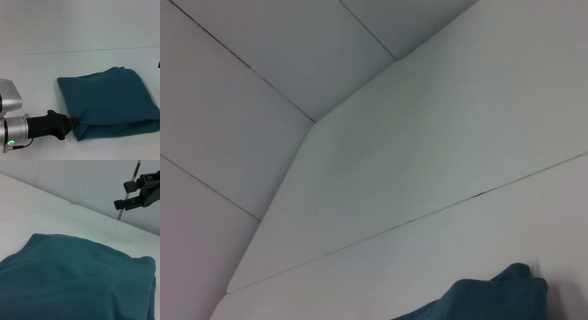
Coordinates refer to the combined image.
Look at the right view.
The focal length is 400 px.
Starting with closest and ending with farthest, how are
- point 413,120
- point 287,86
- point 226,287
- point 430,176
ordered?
1. point 430,176
2. point 413,120
3. point 226,287
4. point 287,86

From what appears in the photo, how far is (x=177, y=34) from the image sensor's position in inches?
42.97

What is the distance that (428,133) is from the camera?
65.7cm

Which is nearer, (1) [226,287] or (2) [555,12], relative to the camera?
(2) [555,12]

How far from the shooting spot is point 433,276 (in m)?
0.436

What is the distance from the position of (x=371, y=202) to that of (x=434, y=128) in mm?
157

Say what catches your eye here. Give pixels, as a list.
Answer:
- shirt [481,300]

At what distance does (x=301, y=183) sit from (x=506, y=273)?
28.71 inches

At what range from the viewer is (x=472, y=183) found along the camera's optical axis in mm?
487

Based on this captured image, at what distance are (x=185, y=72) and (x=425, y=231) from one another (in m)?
0.871

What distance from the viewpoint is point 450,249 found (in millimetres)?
443

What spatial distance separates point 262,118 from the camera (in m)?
1.192

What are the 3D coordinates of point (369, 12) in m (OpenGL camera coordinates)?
(-0.021, 0.357, -0.973)

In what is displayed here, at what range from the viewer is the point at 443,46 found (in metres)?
0.862

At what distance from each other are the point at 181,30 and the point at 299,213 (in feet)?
2.064

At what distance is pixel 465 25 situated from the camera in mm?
844

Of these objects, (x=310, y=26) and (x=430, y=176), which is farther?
(x=310, y=26)

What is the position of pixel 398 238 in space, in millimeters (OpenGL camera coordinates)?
(28, -102, -530)
